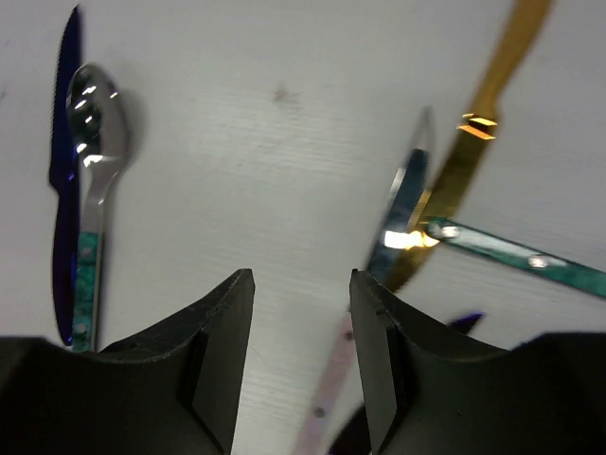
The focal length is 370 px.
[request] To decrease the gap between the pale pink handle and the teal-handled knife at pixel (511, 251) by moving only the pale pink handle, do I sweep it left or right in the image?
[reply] Right
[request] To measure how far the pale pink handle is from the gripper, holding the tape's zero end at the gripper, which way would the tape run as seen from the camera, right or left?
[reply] Right
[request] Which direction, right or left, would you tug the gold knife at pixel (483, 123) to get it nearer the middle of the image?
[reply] Left
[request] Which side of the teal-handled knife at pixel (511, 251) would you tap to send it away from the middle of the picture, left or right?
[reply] Left
